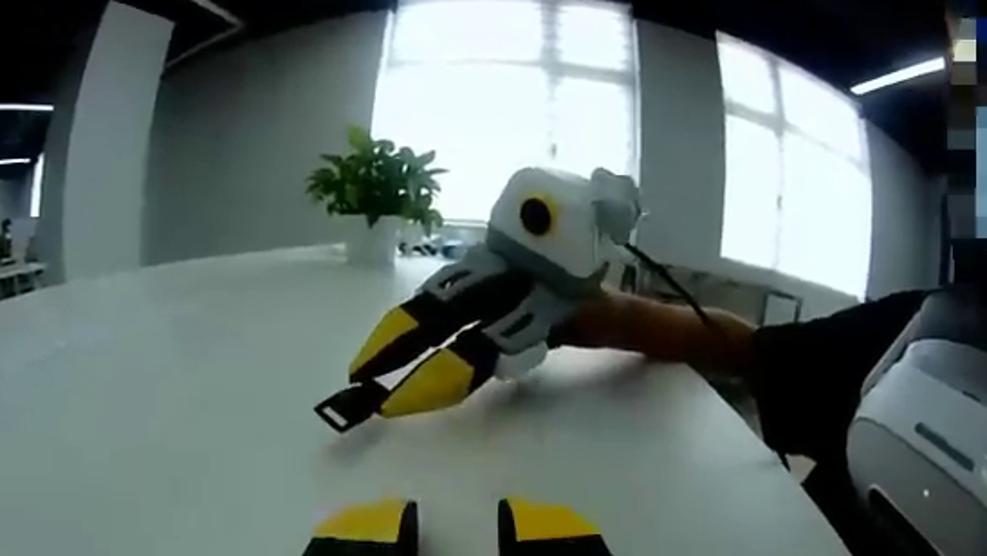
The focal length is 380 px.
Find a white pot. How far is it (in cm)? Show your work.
Location: (368, 240)
Edges: (346, 239), (398, 242)
Apparent size = √((398 − 346)² + (242 − 239)²) = 52 px
Physical size ≈ 14.6 cm
Depth = focal length × physical size ÷ apparent size = 380 × 14.6 ÷ 52 = 106.7 cm
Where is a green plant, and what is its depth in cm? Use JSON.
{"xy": [378, 181], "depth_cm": 100.5}
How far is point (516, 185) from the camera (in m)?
0.211
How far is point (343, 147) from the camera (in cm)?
257.5
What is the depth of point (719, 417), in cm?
21.7
